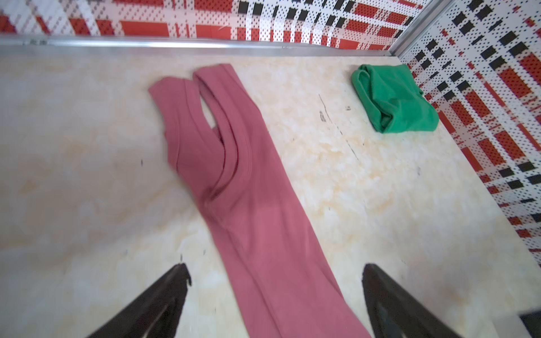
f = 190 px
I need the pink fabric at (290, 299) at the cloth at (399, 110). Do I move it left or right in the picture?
Right.
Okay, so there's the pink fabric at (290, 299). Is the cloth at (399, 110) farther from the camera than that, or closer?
Farther.
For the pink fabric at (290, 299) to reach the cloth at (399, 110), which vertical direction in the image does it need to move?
Up.
